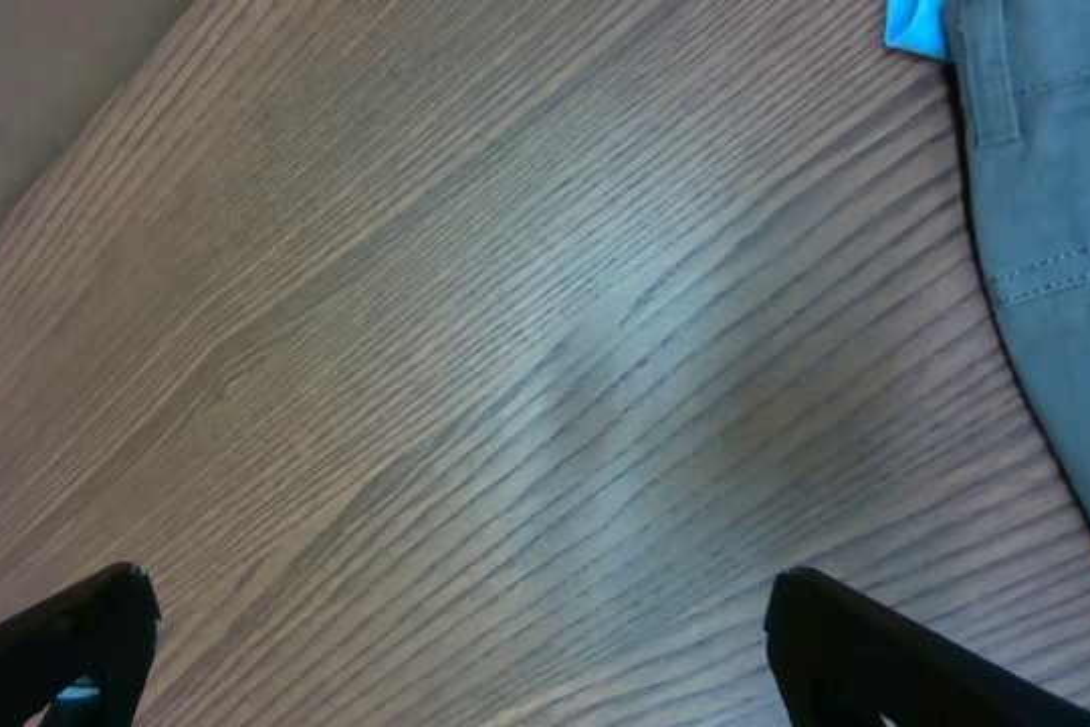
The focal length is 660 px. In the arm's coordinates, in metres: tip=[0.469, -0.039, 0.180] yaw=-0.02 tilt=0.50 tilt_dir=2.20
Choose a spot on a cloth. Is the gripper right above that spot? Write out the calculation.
Cloth: at (913, 33)
Spot straight below the gripper: (602, 431)
Offset right in the image ≈ 0.105 m
Offset up in the image ≈ 0.145 m
Image right, in the arm's axes = (cos(yaw), sin(yaw)) = (cos(-0.02), sin(-0.02)) = (1.000, -0.020)
Image up, in the arm's axes = (-sin(yaw), cos(yaw)) = (0.020, 1.000)
Move = offset right * image right + offset up * image up = 0.105 * (1.000, -0.020) + 0.145 * (0.020, 1.000) = (0.108, 0.143) m
Goal = tip + move = (0.469, -0.039) + (0.108, 0.143) = (0.577, 0.104) m
Length of the move = sqrt(0.108^2 + 0.143^2) = 0.179 m
Lined up (within 0.02 m)? 0.179 >= 0.02, so no
